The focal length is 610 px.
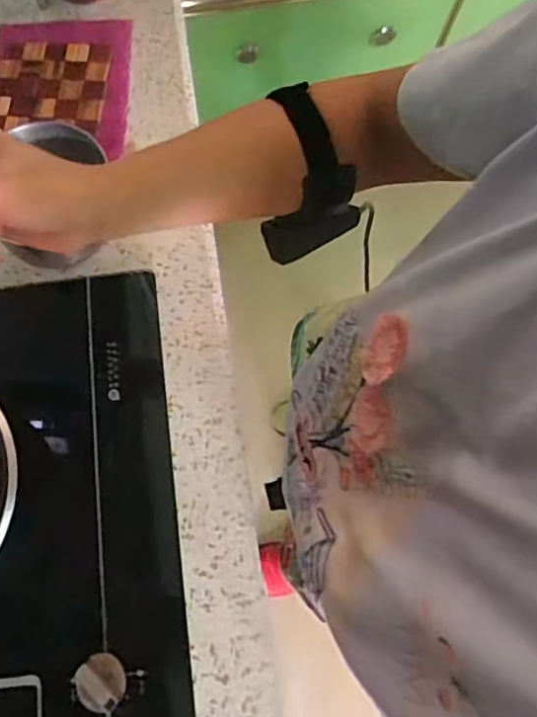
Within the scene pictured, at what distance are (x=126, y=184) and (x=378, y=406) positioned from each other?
181 millimetres

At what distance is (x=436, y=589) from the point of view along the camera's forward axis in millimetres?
271

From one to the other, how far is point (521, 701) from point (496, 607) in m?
0.027

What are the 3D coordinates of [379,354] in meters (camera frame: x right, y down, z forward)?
(0.056, -0.004, 0.332)

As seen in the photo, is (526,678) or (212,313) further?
(212,313)

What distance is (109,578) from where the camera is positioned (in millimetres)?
585

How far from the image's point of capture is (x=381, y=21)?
868mm

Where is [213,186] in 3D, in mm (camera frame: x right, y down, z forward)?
(-34, -106, 360)

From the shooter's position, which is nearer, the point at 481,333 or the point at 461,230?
the point at 481,333

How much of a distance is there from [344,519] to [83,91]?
56.5 centimetres

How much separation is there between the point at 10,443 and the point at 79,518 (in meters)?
0.098

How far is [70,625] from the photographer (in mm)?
559

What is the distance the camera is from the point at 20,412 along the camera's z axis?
0.596 metres

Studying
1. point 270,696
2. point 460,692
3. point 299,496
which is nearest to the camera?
point 460,692

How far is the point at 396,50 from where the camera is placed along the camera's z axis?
0.927 meters

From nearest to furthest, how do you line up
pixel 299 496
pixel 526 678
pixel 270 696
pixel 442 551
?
pixel 526 678 < pixel 442 551 < pixel 299 496 < pixel 270 696

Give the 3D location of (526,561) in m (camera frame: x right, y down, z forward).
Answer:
(0.086, 0.066, 0.234)

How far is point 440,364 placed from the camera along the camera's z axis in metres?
0.293

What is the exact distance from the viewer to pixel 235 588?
1.873 ft

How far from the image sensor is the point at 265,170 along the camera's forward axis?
37.3 centimetres

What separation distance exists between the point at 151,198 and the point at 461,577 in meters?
0.237

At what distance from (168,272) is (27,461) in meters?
0.232

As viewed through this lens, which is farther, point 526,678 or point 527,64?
point 527,64
